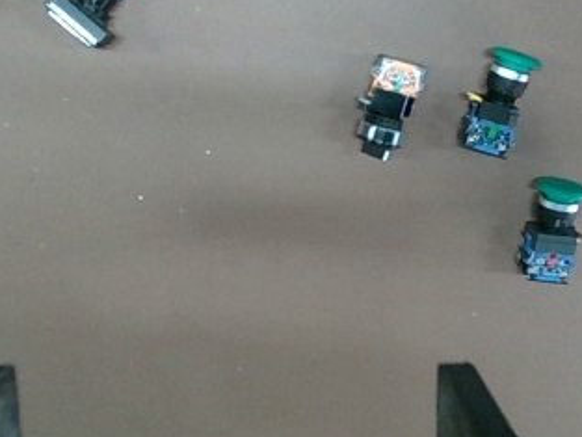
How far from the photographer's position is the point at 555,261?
1.874ft

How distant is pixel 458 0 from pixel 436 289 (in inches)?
9.22

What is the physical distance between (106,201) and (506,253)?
0.329 m

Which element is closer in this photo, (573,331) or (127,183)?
(127,183)

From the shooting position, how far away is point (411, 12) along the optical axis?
53.5 cm

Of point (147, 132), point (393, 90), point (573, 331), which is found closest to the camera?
point (393, 90)

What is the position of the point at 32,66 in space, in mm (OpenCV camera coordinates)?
(-203, -120, 549)

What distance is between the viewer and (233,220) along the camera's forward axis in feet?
1.937

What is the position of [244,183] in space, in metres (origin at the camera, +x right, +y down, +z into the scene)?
(-0.038, -0.030, 0.580)

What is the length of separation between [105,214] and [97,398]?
0.559 ft

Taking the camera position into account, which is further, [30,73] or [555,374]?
[555,374]

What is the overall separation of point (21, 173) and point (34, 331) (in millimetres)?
141

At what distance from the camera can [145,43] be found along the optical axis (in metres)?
0.543

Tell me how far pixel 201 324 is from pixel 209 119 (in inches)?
6.95

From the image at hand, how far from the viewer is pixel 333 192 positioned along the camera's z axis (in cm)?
58.2

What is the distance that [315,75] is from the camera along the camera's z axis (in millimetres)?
551

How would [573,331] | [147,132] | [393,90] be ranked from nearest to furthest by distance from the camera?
[393,90] → [147,132] → [573,331]

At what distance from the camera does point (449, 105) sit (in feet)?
1.832

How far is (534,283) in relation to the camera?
23.88 inches

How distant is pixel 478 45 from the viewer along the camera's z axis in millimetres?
543

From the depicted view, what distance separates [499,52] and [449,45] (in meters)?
0.039

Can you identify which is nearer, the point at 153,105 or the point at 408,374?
the point at 153,105

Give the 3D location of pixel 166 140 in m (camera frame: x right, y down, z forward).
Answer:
(-0.099, -0.063, 0.569)
